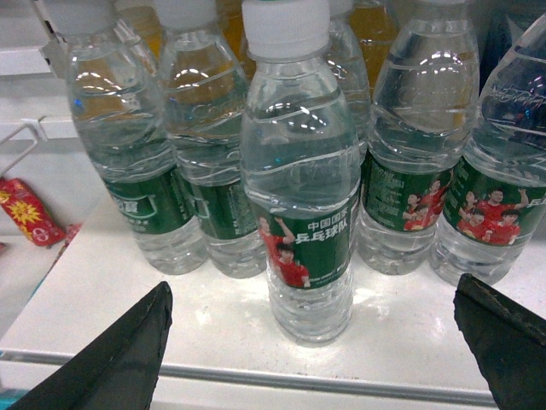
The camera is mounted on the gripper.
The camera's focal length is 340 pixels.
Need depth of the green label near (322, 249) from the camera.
Maybe 167 mm.
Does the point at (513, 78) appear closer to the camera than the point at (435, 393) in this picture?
Yes
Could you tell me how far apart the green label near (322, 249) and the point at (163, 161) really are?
Close to 136 mm.
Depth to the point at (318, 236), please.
That's 160 mm.
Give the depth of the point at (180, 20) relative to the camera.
Its depth is about 177 mm.
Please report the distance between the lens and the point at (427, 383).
234 mm from the camera.
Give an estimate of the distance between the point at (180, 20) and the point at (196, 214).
The distance is about 133 mm.
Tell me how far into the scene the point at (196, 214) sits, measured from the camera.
About 260 mm from the camera.
